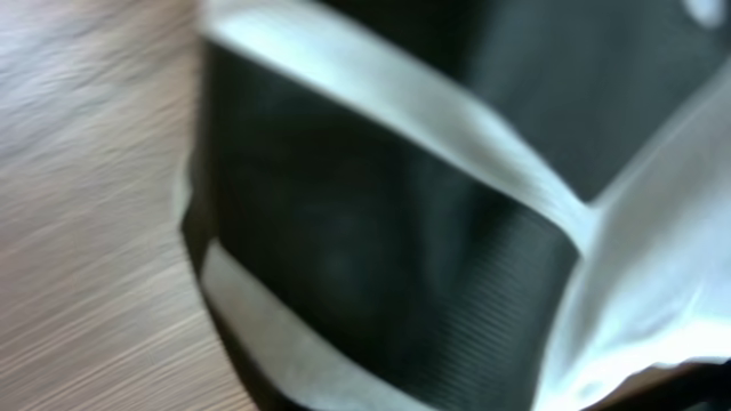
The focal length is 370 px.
Okay, the spot at pixel [652, 348] versus the black-and-white cloth at [377, 274]: which one's closer to the camera? It may not be in the frame, in which case answer "n/a". the black-and-white cloth at [377, 274]
Not the pixel distance, the real one: how far is the spot at pixel [85, 182] from the wood-grain table at [80, 230], in cm? It may not be in the frame, in which case answer "n/a". 1.5 cm
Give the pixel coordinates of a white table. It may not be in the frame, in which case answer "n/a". n/a
Based on this photo, what's the distance between the spot at pixel [302, 77] and the spot at pixel [587, 169], in cm? 10.4 cm
distance camera the spot at pixel [500, 126]
Give it in cm. 10.6 cm
